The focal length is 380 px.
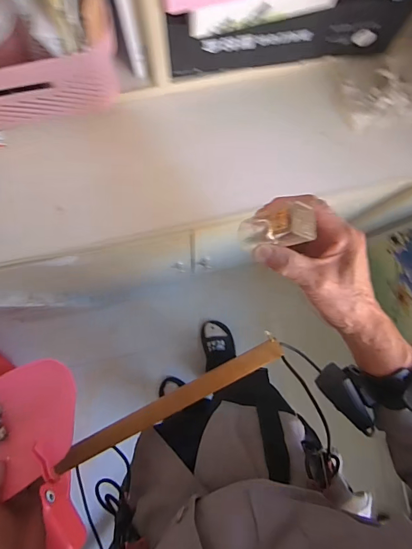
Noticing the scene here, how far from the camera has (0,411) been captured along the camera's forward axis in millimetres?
537

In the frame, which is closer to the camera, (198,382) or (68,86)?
(68,86)

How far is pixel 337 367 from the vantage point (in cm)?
39.5

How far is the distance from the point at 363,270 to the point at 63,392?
41.0 centimetres

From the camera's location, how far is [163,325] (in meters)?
1.306

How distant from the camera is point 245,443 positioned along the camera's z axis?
47.2 cm

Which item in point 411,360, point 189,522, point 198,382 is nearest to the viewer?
point 189,522

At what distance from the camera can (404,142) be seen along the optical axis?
1.829 feet

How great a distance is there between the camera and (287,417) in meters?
0.548

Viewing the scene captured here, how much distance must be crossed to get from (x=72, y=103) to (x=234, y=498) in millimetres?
491

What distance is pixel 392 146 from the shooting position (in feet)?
1.831

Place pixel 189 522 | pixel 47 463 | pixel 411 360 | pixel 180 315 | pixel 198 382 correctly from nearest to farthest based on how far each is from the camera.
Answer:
pixel 189 522, pixel 411 360, pixel 47 463, pixel 198 382, pixel 180 315

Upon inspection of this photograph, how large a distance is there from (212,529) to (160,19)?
0.501m

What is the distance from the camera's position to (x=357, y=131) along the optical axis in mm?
543

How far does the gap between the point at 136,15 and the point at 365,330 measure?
406mm

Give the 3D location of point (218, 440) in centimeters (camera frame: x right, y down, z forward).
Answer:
(1.6, 20.8, 47.1)

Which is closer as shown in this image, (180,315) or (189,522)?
(189,522)

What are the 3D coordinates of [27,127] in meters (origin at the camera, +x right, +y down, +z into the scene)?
(-0.248, -0.204, 0.522)

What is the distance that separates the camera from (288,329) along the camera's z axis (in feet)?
4.313

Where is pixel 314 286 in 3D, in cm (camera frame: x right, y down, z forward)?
(9.5, 1.1, 33.0)

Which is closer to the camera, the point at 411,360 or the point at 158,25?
the point at 411,360

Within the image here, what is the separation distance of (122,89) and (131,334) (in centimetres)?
88.1

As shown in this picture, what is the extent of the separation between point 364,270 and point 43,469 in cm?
44.7
